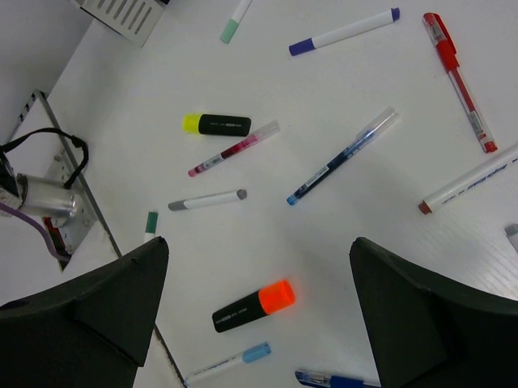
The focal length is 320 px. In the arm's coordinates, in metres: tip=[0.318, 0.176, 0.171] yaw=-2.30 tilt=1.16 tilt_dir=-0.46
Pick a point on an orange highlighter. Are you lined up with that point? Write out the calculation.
Orange highlighter: at (276, 297)
Where the gripper would land if lowered straight down: (360, 257)
Error right in the picture ≈ -0.084 m
Error up in the picture ≈ -0.038 m
Picture right, in the arm's axes = (cos(yaw), sin(yaw)) = (cos(-2.30), sin(-2.30)) = (-0.666, -0.746)
Picture up, in the arm's axes = (-sin(yaw), cos(yaw)) = (0.746, -0.666)
Move = error right × picture right + error up × picture up = -0.084 × (-0.666, -0.746) + (-0.038) × (0.746, -0.666) = (0.028, 0.088) m
New position = tip + move = (0.318, 0.176) + (0.028, 0.088) = (0.346, 0.264) m
Distance to move = √(0.028² + 0.088²) = 0.092 m
Lined up (within 0.02 m)? 0.092 ≥ 0.02, so no
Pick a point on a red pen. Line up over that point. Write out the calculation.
Red pen: at (439, 35)
Where the gripper would land if lowered straight down: (360, 257)
Error right in the picture ≈ 0.092 m
Error up in the picture ≈ 0.199 m
Picture right, in the arm's axes = (cos(yaw), sin(yaw)) = (cos(-2.30), sin(-2.30)) = (-0.666, -0.746)
Picture up, in the arm's axes = (-sin(yaw), cos(yaw)) = (0.746, -0.666)
Move = error right × picture right + error up × picture up = 0.092 × (-0.666, -0.746) + 0.199 × (0.746, -0.666) = (0.087, -0.201) m
New position = tip + move = (0.318, 0.176) + (0.087, -0.201) = (0.405, -0.025) m
Distance to move = √(0.087² + (-0.201)²) = 0.219 m
Already lined up (within 0.02 m)? 0.219 ≥ 0.02, so no
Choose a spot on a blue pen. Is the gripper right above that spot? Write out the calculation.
Blue pen: at (387, 117)
Where the gripper would land if lowered straight down: (360, 257)
Error right in the picture ≈ 0.038 m
Error up in the picture ≈ 0.133 m
Picture right, in the arm's axes = (cos(yaw), sin(yaw)) = (cos(-2.30), sin(-2.30)) = (-0.666, -0.746)
Picture up, in the arm's axes = (-sin(yaw), cos(yaw)) = (0.746, -0.666)
Move = error right × picture right + error up × picture up = 0.038 × (-0.666, -0.746) + 0.133 × (0.746, -0.666) = (0.074, -0.117) m
New position = tip + move = (0.318, 0.176) + (0.074, -0.117) = (0.392, 0.059) m
Distance to move = √(0.074² + (-0.117)²) = 0.138 m
Lined up (within 0.02 m)? 0.138 ≥ 0.02, so no
